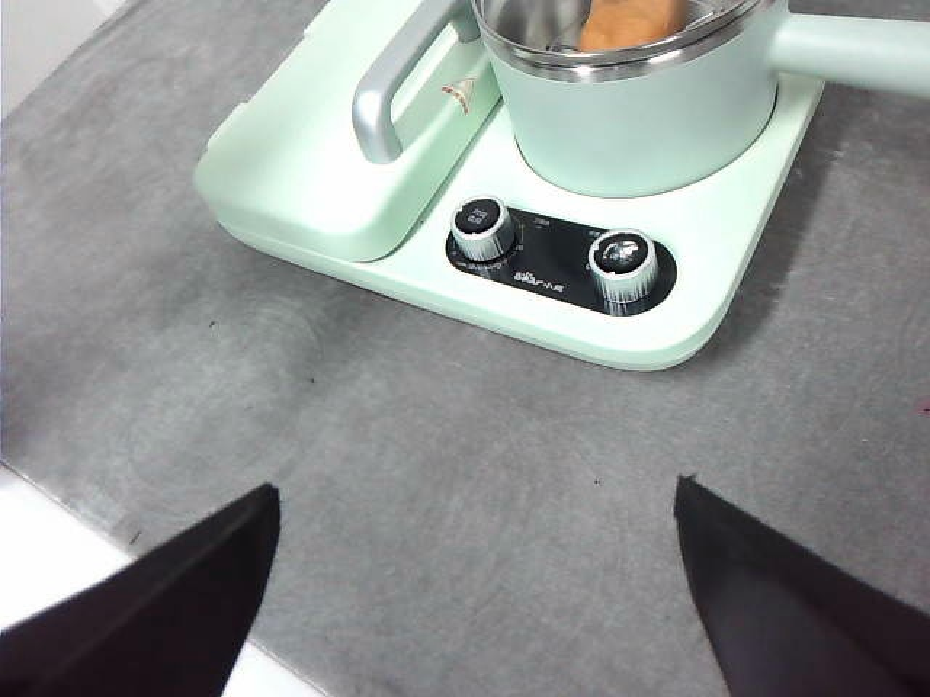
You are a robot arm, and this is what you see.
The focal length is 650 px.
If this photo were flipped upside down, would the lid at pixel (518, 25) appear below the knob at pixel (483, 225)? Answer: Yes.
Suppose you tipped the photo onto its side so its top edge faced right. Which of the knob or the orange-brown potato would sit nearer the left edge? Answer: The knob.
